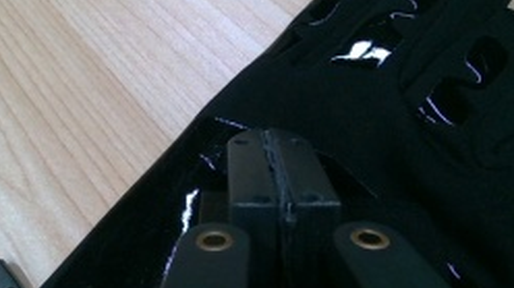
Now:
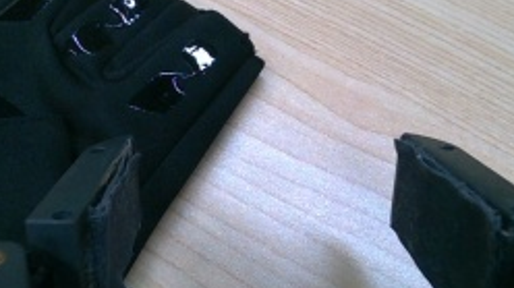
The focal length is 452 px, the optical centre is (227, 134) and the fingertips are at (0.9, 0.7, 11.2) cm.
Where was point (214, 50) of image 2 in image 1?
out of view
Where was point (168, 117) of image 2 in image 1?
out of view
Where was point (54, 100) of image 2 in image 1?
[416, 183]
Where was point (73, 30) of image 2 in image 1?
[427, 88]
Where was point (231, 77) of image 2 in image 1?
out of view
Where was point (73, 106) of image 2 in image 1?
[444, 196]
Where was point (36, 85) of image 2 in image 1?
[391, 160]
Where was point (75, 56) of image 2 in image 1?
[436, 127]
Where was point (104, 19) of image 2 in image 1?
[458, 74]
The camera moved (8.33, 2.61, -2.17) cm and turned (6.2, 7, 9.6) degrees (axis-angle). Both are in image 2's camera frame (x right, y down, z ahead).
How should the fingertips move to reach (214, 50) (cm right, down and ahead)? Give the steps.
Match in image 1: out of view, so can't triangulate
Depth by eye ≈ 14.0 cm
Right of the camera = (x - centre x) · depth / focal length = (214 - 227) · 14.0 / 452 = -0.4 cm
Down from the camera = (y - centre y) · depth / focal length = (50 - 134) · 14.0 / 452 = -2.6 cm
Offset = (right, down, depth) - fingertips = (-0.4, -2.6, 14.0) - (0.9, 0.7, 11.2) = (-1.3, -3.3, 2.8) cm
Would the fingertips close on that exact spot? no
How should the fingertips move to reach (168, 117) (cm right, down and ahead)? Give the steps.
Match in image 1: out of view, so can't triangulate
Depth by eye ≈ 13.0 cm
Right of the camera = (x - centre x) · depth / focal length = (168 - 227) · 13.0 / 452 = -1.7 cm
Down from the camera = (y - centre y) · depth / focal length = (117 - 134) · 13.0 / 452 = -0.5 cm
Offset = (right, down, depth) - fingertips = (-1.7, -0.5, 13.0) - (0.9, 0.7, 11.2) = (-2.6, -1.2, 1.8) cm
Would the fingertips close on that exact spot? no
